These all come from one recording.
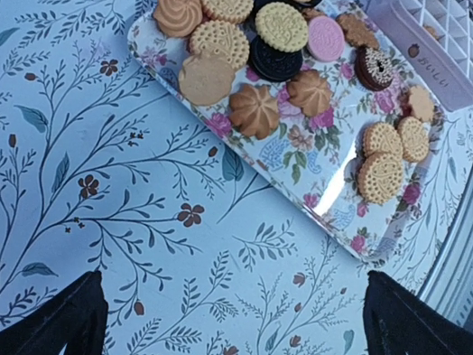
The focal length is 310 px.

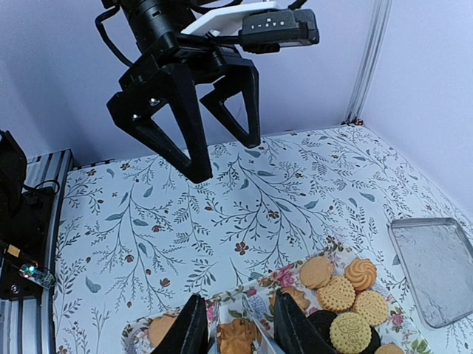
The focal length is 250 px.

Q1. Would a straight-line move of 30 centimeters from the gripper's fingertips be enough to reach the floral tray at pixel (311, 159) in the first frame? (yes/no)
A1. Yes

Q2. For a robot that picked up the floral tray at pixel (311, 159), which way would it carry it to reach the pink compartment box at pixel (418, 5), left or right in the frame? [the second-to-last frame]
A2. right

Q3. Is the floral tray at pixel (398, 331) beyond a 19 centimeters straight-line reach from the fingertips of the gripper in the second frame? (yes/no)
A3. Yes

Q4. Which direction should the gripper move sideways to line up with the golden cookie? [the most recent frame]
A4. right

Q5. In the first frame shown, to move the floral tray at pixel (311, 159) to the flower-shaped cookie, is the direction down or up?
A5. up

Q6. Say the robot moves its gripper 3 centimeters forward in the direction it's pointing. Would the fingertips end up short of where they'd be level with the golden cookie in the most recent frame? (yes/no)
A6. Yes

